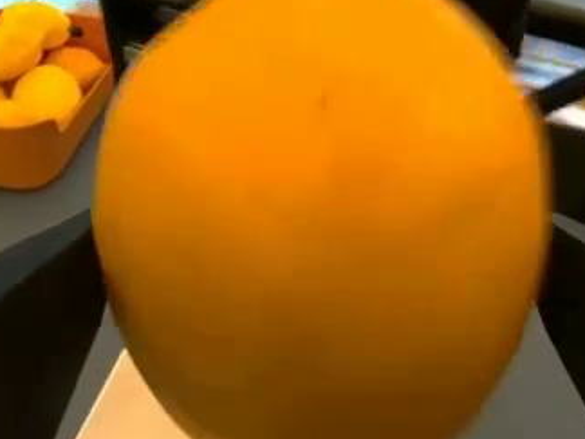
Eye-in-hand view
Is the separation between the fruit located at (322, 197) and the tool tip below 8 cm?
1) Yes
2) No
1) Yes
